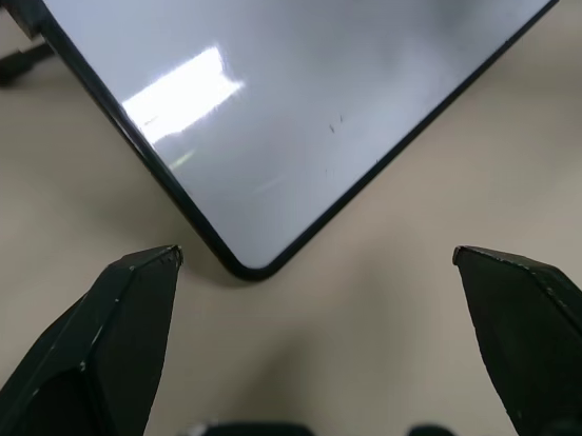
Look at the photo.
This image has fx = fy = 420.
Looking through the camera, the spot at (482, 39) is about 20.7 centimetres away.
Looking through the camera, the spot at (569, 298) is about 7.0 centimetres away.
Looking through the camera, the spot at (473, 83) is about 21.1 centimetres away.
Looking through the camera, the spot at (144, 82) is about 13.1 centimetres away.
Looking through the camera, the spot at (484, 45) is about 20.8 centimetres away.
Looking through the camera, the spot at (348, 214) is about 16.6 centimetres away.
